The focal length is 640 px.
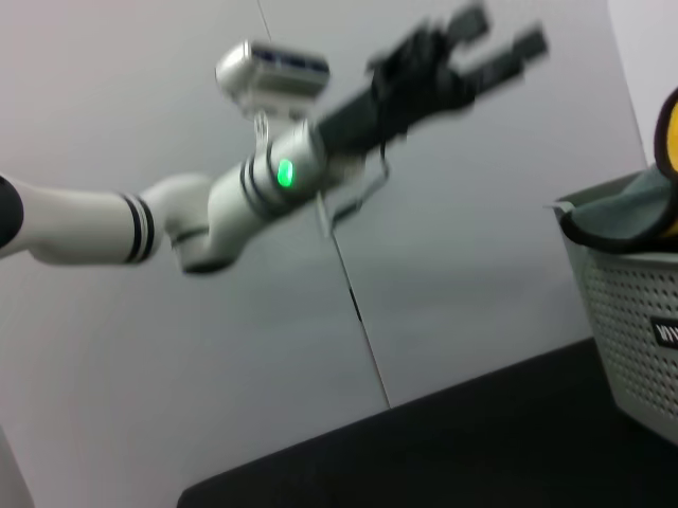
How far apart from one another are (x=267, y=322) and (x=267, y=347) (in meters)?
0.029

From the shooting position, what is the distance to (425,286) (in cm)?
76.7

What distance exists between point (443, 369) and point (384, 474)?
7.71 inches

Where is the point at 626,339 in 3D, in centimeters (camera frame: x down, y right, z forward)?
(6.7, 22.2, 51.3)

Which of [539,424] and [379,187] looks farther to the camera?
[379,187]

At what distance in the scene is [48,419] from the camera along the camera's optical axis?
697 mm

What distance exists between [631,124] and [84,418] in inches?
29.24

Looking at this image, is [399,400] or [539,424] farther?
[399,400]

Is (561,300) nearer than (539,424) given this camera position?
No

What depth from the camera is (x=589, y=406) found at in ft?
2.025

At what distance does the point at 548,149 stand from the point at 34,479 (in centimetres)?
70.1

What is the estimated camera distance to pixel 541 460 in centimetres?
54.8

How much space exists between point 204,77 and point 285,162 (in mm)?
309

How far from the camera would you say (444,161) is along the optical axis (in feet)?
2.525

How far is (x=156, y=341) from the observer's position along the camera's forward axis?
714 millimetres

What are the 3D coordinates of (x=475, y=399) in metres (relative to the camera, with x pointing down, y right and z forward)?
(0.160, 0.143, 0.715)

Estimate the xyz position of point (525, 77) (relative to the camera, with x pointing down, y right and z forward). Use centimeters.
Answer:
(-21.8, 22.0, 79.1)

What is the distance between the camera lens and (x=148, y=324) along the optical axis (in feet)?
2.336

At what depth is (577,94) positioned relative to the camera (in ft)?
2.646

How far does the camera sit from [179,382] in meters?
0.721

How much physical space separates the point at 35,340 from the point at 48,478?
152 mm
